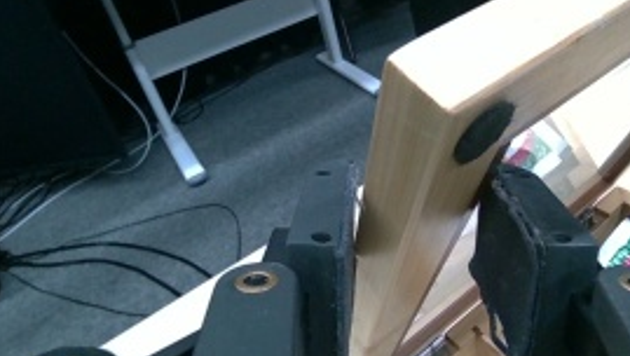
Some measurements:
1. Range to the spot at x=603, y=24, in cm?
7 cm.
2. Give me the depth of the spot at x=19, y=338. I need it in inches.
55 in.
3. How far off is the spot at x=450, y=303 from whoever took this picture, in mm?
257 mm.
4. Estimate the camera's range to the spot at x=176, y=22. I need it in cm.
187 cm.
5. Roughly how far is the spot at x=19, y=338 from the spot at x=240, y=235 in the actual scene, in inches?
24 in.
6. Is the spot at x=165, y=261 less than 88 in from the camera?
Yes.
